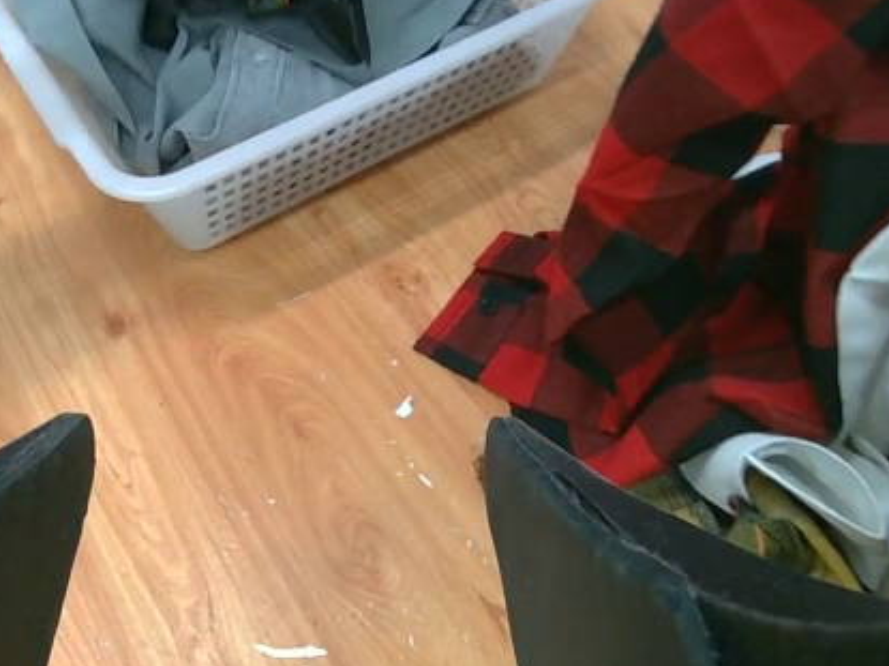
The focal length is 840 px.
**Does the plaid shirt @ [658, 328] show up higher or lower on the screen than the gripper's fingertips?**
Higher

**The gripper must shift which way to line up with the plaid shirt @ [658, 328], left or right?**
Right

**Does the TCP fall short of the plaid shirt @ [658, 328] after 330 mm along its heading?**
No

